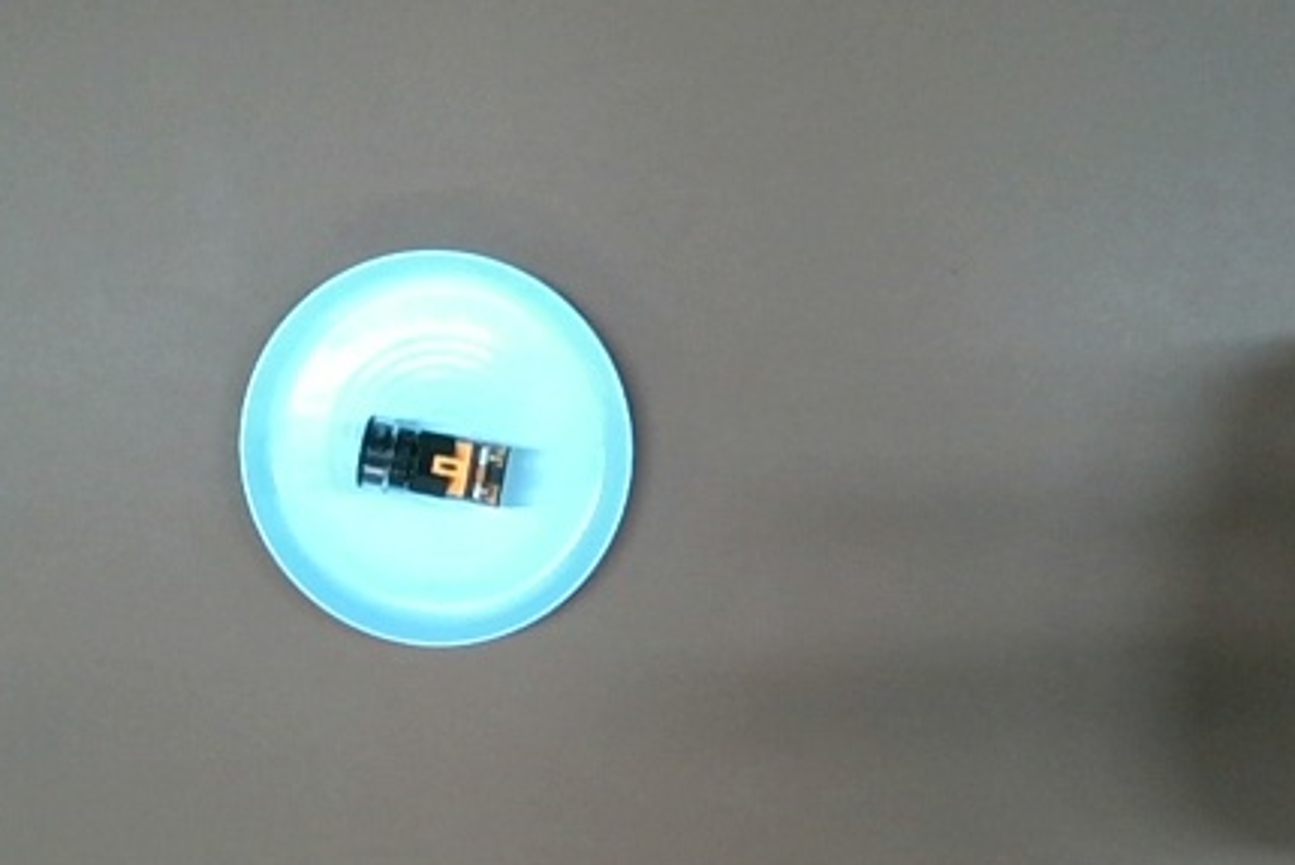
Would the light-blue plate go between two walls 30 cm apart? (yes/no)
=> Yes
